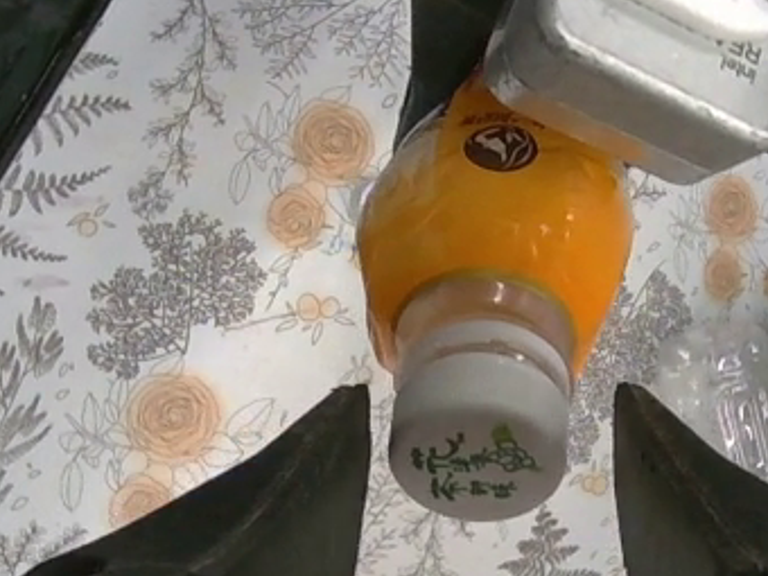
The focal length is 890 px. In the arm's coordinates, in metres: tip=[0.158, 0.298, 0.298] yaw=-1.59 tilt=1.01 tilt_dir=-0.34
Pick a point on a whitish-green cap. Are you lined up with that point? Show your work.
Whitish-green cap: pixel (480, 437)
Where the gripper would land if lowered straight down: (489, 406)
Gap right in the image ≈ -0.004 m
Gap up in the image ≈ -0.004 m
Image right, in the arm's axes = (cos(yaw), sin(yaw)) = (cos(-1.59), sin(-1.59)) = (-0.019, -1.000)
Image up, in the arm's axes = (-sin(yaw), cos(yaw)) = (1.000, -0.019)
Move = gap right · image right + gap up · image up = -0.004 · (-0.019, -1.000) + (-0.004) · (1.000, -0.019) = (-0.004, 0.004) m
Goal = tip + move = (0.158, 0.298) + (-0.004, 0.004) = (0.154, 0.302) m
Distance to move = √((-0.004)² + 0.004²) = 0.006 m
Lined up (within 0.02 m)? 0.006 < 0.02, so yes
